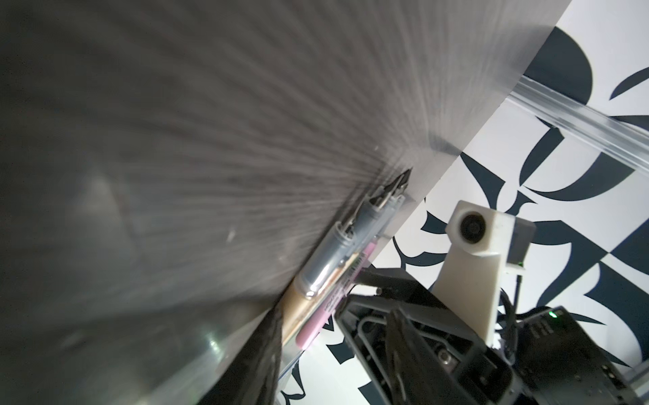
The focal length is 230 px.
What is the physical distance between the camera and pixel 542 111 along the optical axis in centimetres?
43.5

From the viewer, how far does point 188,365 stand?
0.240 feet

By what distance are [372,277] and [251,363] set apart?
0.114 metres

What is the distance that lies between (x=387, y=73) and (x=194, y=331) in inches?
3.12

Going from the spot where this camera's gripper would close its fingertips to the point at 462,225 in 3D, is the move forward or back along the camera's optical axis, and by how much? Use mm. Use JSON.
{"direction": "forward", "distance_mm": 78}

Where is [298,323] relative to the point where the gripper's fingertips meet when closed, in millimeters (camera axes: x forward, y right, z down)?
(17, -16, 8)

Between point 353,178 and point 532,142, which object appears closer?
point 353,178

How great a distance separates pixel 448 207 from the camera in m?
0.512

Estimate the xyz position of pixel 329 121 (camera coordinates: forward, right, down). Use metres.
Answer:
(0.046, -0.001, -0.014)

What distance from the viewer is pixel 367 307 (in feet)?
0.409

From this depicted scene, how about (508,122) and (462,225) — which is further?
(508,122)

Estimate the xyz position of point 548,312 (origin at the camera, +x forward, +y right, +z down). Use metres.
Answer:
(0.180, 0.171, 0.089)

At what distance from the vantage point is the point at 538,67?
386 mm

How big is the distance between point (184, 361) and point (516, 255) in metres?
0.192

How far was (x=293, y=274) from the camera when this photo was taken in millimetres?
99

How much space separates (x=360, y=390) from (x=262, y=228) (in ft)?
2.378

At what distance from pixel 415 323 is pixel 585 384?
0.417ft

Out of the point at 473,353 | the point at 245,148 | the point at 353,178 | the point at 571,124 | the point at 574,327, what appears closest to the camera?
the point at 245,148

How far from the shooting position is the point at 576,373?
0.153 meters

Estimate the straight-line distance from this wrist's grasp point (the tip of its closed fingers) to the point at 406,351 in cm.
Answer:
3.4

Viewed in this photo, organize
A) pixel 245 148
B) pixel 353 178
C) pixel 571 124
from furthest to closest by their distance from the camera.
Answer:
pixel 571 124 → pixel 353 178 → pixel 245 148

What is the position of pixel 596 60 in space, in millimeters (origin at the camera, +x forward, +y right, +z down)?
(313, 366, -173)

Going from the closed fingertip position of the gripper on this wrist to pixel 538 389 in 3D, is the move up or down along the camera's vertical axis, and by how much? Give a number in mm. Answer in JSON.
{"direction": "down", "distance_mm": 80}

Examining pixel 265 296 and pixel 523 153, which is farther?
pixel 523 153

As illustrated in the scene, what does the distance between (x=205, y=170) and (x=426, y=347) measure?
0.258 ft

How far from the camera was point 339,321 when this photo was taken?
0.125m

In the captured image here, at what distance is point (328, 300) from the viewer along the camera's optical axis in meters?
0.133
